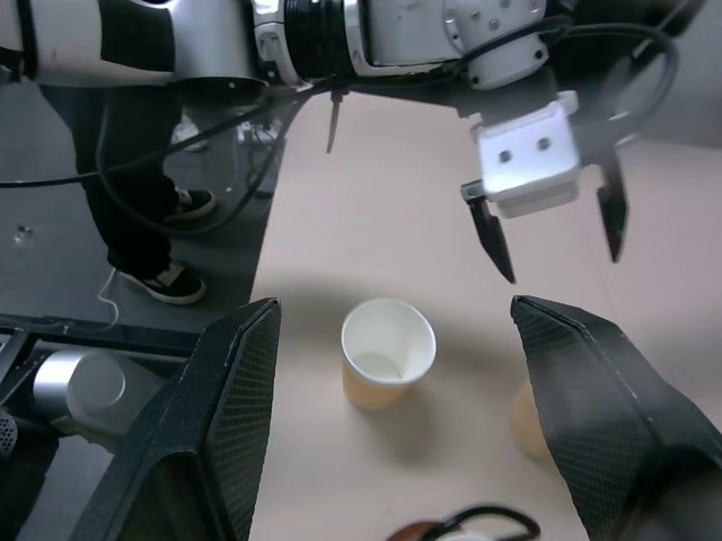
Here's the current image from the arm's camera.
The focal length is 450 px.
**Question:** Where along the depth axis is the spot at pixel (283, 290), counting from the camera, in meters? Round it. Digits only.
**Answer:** 0.45

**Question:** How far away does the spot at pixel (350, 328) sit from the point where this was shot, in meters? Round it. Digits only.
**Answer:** 0.36

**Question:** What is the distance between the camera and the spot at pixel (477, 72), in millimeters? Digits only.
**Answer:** 249

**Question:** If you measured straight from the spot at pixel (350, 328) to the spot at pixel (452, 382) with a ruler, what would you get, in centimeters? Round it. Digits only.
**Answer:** 12

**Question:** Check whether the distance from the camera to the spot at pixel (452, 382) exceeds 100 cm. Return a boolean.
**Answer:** false

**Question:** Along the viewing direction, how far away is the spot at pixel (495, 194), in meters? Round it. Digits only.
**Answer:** 0.23

